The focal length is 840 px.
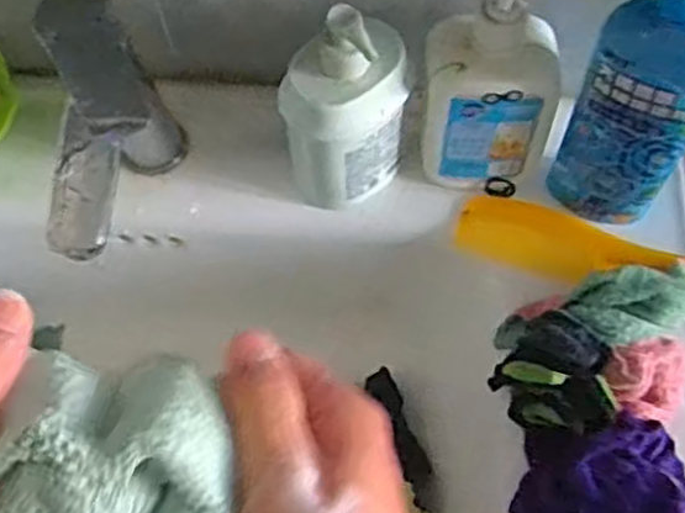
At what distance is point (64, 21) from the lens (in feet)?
1.51

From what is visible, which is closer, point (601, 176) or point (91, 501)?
point (91, 501)

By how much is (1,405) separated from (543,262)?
0.41m

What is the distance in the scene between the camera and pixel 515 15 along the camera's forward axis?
0.48 metres

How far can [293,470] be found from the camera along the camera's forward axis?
28.5 centimetres

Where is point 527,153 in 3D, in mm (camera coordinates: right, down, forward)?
(127, -71, 575)

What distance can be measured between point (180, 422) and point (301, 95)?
0.27m

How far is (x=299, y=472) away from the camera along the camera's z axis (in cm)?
28.5

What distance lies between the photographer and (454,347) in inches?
23.75

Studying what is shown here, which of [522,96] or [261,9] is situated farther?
[261,9]

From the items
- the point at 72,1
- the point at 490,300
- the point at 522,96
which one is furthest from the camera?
the point at 490,300

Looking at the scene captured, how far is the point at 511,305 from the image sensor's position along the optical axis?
565mm

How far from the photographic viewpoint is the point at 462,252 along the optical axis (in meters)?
0.59

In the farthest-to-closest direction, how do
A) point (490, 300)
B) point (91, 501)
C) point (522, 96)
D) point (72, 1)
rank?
1. point (490, 300)
2. point (522, 96)
3. point (72, 1)
4. point (91, 501)

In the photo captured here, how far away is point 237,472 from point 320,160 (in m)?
0.29

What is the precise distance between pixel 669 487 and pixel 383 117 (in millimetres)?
276

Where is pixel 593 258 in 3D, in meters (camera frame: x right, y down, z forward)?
(0.175, 0.001, 0.587)

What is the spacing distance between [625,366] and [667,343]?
2.07 inches

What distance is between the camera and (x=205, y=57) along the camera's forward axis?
62.1 cm

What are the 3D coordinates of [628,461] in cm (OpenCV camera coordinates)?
(16.6, 11.9, 48.8)

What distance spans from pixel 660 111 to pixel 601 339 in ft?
0.46

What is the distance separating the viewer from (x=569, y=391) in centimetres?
49.7

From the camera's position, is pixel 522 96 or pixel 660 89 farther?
pixel 522 96
